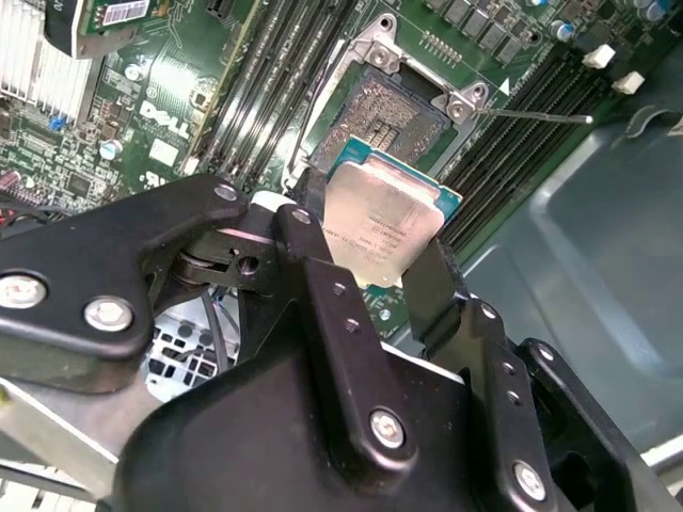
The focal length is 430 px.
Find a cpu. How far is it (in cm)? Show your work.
Location: (384, 219)
Opposite edges: (324, 188), (425, 246)
Span in pixels = √((425 − 324)² + (246 − 188)²) = 116 px
Real span ≈ 4.2 cm
Distance from the camera = focal length × real span ÷ span in pixels = 430 × 4.2 ÷ 116 = 15.6 cm
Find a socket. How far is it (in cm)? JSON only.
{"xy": [400, 113], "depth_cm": 21.3}
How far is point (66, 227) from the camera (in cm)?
7.1
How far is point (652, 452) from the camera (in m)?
0.122
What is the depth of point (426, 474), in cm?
6.6
